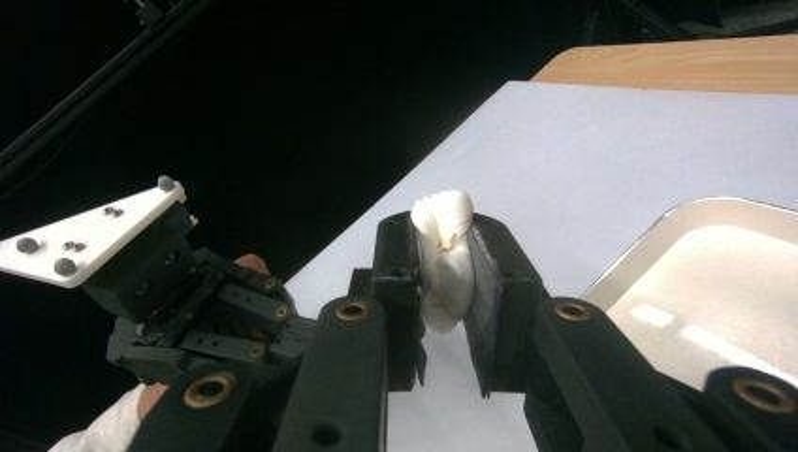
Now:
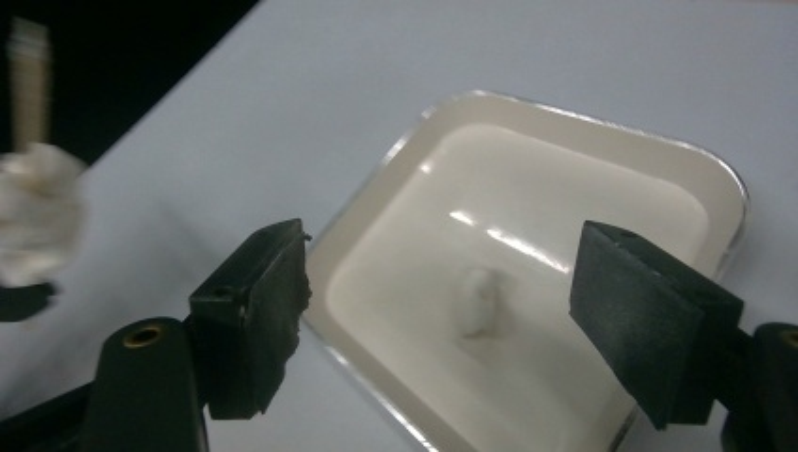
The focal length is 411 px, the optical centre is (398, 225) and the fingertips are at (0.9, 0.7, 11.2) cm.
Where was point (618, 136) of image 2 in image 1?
out of view
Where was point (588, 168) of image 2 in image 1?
out of view
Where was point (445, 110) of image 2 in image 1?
[686, 210]
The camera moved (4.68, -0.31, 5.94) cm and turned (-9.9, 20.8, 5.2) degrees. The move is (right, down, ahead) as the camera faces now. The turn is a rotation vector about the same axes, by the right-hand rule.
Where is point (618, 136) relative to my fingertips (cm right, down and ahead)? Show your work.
In image 1: out of view, so can't triangulate
Depth ≈ 17.7 cm
Right of the camera = (x - centre x) * depth / focal length = (618 - 398) * 17.7 / 411 = 9.5 cm
Down from the camera = (y - centre y) * depth / focal length = (136 - 225) * 17.7 / 411 = -3.8 cm
From the fingertips = (right, down, depth) - fingertips = (9.5, -3.8, 17.7) - (0.9, 0.7, 11.2) = (8.6, -4.5, 6.5) cm
Between the fingers? no
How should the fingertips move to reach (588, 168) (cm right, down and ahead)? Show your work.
In image 1: out of view, so can't triangulate
Depth ≈ 19.1 cm
Right of the camera = (x - centre x) * depth / focal length = (588 - 398) * 19.1 / 411 = 8.8 cm
Down from the camera = (y - centre y) * depth / focal length = (168 - 225) * 19.1 / 411 = -2.6 cm
From the fingertips = (right, down, depth) - fingertips = (8.8, -2.6, 19.1) - (0.9, 0.7, 11.2) = (7.9, -3.3, 7.9) cm
Between the fingers? no
